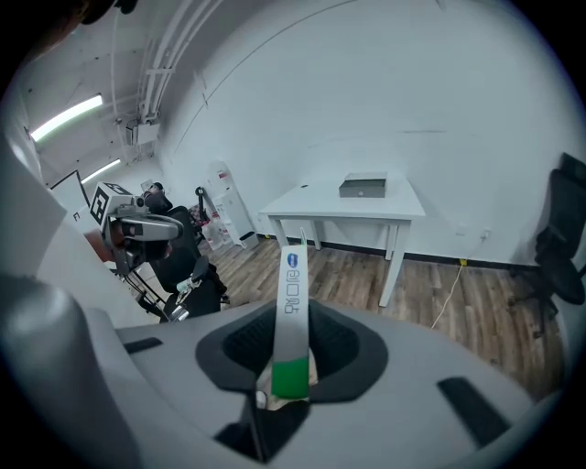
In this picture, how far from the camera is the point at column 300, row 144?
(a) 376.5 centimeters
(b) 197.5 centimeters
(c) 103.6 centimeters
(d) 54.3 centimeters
(c)
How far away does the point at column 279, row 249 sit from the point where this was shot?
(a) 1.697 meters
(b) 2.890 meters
(a)
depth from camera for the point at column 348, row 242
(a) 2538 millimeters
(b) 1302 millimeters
(b)
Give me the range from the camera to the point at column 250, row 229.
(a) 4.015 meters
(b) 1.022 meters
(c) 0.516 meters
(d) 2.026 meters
(d)
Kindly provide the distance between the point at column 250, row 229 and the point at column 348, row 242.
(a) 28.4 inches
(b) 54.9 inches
(b)
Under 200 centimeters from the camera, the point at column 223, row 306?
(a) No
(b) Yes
(b)
